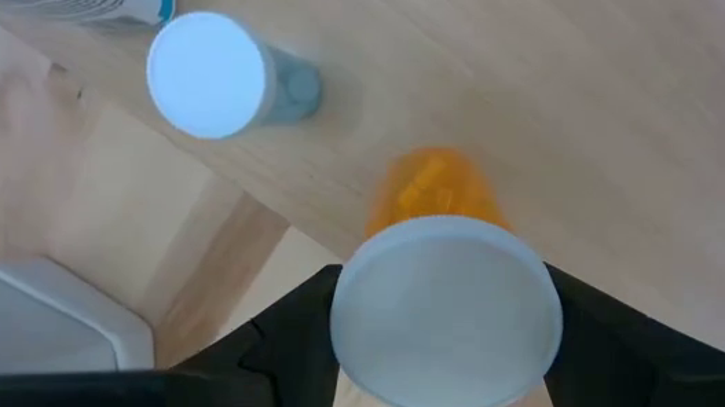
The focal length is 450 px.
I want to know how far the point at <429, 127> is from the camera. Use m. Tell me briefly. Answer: Maybe 0.153 meters.
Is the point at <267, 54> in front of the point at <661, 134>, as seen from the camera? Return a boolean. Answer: true
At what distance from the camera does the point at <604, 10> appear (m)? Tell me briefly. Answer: Somewhere near 0.138 meters.
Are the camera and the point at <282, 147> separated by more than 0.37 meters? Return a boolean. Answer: false
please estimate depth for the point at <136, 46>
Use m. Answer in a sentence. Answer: It's about 0.162 meters away.
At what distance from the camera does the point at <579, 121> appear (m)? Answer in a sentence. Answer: I'd say 0.145 meters.
